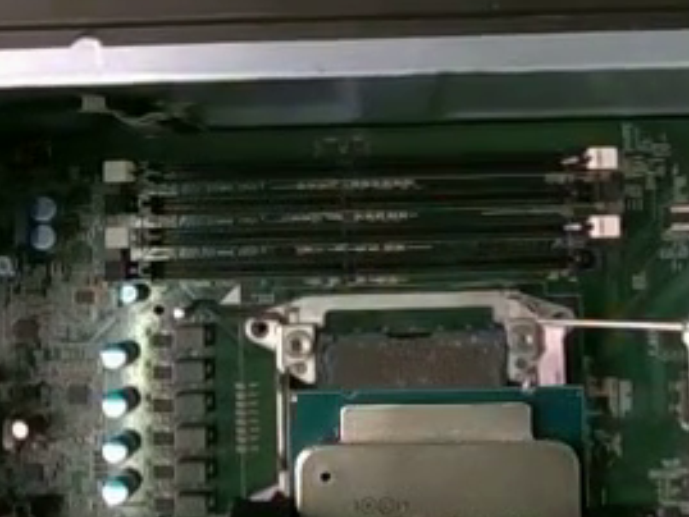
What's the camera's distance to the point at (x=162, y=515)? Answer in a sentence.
From the viewpoint of this photo, the point at (x=162, y=515) is 33.0 centimetres away.
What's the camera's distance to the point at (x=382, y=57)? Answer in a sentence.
From the viewpoint of this photo, the point at (x=382, y=57) is 17.4 centimetres away.
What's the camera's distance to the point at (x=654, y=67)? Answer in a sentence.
From the viewpoint of this photo, the point at (x=654, y=67) is 17.3 centimetres away.
